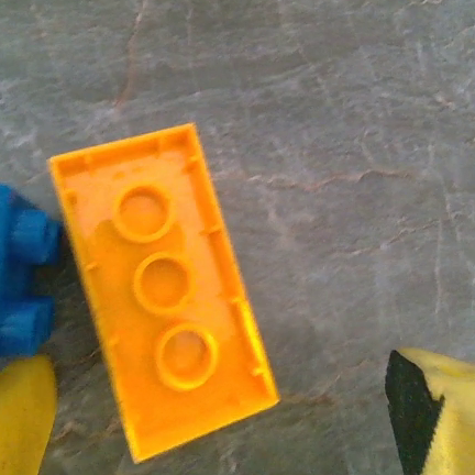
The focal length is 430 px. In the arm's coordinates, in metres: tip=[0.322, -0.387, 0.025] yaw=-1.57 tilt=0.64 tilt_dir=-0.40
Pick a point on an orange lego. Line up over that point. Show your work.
Orange lego: pixel (179, 335)
Where the gripper would land: (222, 373)
Error right in the picture: about -0.009 m
Error up in the picture: about 0.008 m
Picture right, in the arm's axes = (cos(yaw), sin(yaw)) = (cos(-1.57), sin(-1.57)) = (0.001, -1.000)
Picture up, in the arm's axes = (-sin(yaw), cos(yaw)) = (1.000, 0.001)
Move = error right * picture right + error up * picture up = -0.009 * (0.001, -1.000) + 0.008 * (1.000, 0.001) = (0.008, 0.009) m
Goal = tip + move = (0.322, -0.387) + (0.008, 0.009) = (0.330, -0.378) m
Length of the move = sqrt(0.008^2 + 0.009^2) = 0.012 m
Already lined up (within 0.02 m)? 0.012 < 0.02, so yes
